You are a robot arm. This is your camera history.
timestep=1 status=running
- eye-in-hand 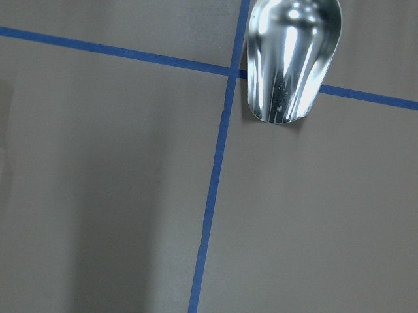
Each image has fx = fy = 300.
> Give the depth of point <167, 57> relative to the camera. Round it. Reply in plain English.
It's roughly 34 centimetres from the lens.
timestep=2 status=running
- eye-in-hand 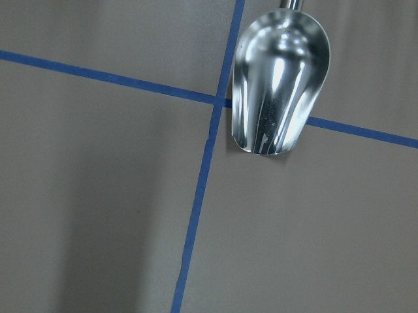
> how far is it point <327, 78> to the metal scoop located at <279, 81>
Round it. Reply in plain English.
That's roughly 8 centimetres.
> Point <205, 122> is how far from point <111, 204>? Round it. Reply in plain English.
roughly 14 centimetres
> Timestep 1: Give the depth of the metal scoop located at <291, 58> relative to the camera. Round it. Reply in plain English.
Around 32 centimetres.
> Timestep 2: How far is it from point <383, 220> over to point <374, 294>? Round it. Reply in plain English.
Somewhere around 9 centimetres.
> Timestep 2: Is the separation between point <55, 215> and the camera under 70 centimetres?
yes
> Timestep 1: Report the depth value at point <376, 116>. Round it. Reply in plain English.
The camera is 35 centimetres from point <376, 116>.
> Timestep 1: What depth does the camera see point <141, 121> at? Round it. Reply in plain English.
34 centimetres, roughly.
